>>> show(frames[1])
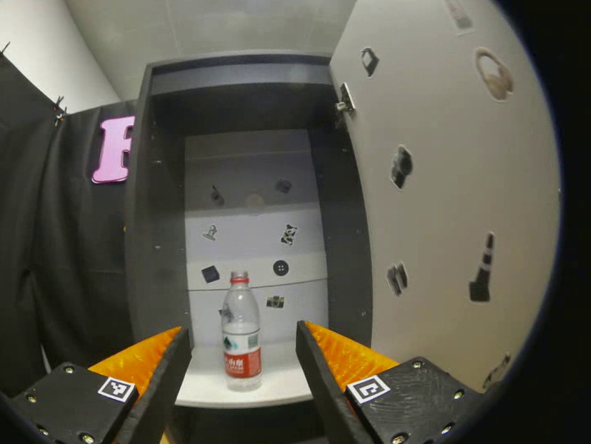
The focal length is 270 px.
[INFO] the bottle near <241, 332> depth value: 349 mm
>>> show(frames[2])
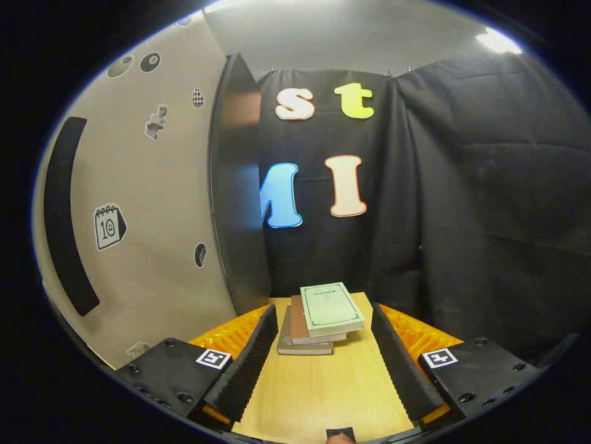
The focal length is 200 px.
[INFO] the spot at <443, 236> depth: 603 mm
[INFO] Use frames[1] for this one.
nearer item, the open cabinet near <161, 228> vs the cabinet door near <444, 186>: the cabinet door
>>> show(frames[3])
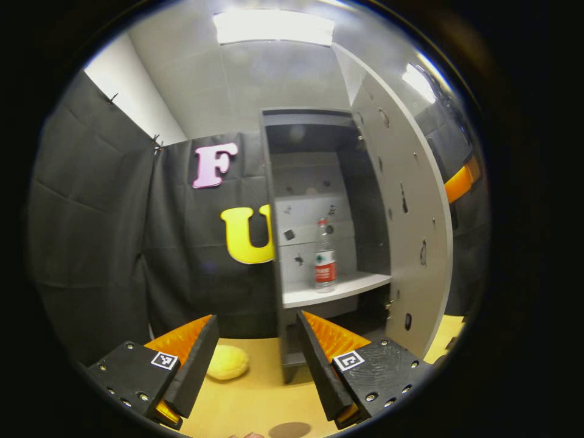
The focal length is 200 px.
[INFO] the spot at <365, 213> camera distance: 704 mm
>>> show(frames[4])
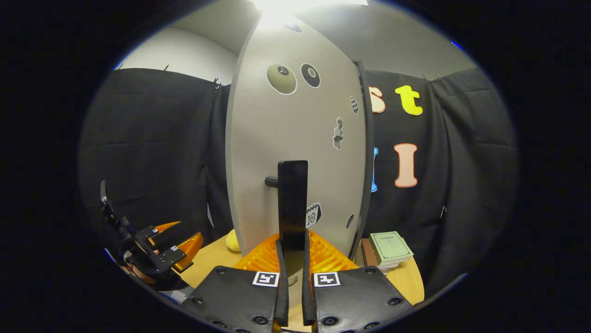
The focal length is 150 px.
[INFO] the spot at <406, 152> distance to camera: 632 mm
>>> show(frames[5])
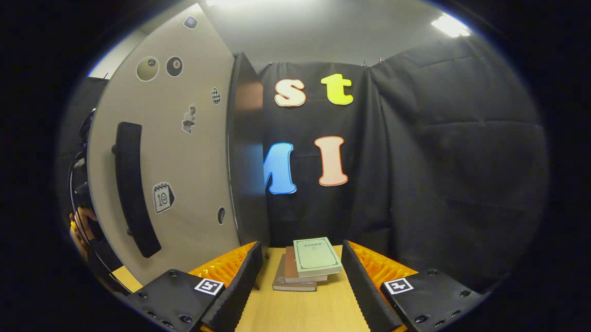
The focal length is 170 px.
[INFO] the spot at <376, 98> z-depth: 848 mm
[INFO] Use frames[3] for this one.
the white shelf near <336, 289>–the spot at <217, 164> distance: 1010 mm
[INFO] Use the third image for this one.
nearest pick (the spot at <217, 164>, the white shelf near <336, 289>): the white shelf near <336, 289>
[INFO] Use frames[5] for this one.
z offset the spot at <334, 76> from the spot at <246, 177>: 439 mm
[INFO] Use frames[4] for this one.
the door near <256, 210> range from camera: 114 mm
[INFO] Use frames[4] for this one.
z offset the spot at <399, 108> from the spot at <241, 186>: 506 mm
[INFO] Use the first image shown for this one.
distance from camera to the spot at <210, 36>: 1666 mm
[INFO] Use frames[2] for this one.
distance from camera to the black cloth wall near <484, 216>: 446 mm
